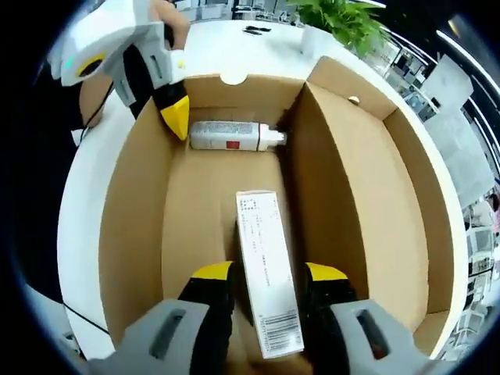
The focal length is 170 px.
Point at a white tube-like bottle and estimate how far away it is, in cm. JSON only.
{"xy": [230, 135], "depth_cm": 17.9}
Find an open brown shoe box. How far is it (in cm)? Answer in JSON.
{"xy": [141, 203], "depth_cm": 11.0}
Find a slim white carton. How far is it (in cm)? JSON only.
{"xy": [266, 273], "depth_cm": 8.8}
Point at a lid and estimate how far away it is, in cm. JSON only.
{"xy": [391, 195], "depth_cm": 10.9}
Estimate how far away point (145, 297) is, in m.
0.089
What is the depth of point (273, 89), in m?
0.154
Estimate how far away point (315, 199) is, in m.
0.141
